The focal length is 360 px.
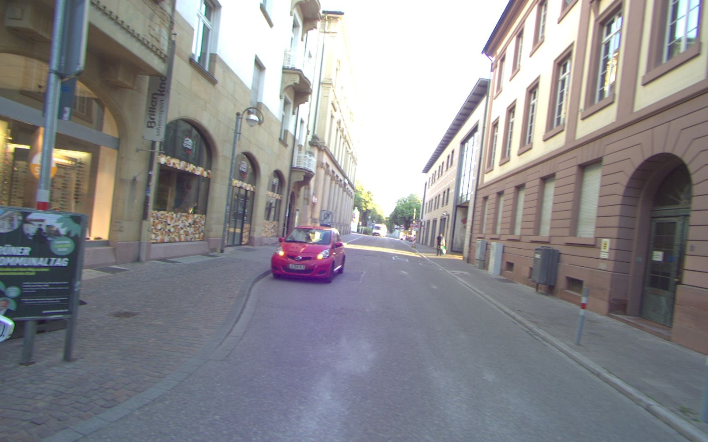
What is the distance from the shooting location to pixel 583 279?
399 inches

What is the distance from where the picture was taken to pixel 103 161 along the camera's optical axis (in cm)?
782

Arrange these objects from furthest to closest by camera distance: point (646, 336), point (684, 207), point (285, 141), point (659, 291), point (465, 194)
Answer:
1. point (465, 194)
2. point (285, 141)
3. point (659, 291)
4. point (684, 207)
5. point (646, 336)

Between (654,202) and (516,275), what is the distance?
6.87 m

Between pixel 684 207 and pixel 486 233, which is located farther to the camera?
pixel 486 233

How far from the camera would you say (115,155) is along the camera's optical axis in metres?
7.73

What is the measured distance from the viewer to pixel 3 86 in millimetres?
7844

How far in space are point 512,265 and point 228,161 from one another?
12520 millimetres

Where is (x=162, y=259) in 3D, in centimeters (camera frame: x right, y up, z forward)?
(-494, -69, 932)

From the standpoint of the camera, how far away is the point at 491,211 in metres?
19.9

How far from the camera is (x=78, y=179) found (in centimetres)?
816

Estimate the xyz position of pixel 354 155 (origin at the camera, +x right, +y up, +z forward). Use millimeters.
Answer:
(-117, 10519, 52530)

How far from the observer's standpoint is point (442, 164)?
42022mm

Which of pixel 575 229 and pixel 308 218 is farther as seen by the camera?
pixel 308 218

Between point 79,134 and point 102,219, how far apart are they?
6.24ft

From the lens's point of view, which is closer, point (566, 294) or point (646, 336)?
point (646, 336)

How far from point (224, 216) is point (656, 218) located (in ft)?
40.8

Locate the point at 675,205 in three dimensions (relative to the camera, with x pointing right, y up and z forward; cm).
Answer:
(795, 61, 905)

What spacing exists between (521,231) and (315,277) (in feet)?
32.9

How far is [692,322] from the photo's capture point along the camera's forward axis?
6.55m

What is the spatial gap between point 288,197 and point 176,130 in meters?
8.72

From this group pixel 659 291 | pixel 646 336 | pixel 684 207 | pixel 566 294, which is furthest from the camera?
pixel 566 294

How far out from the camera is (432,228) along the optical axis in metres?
44.3
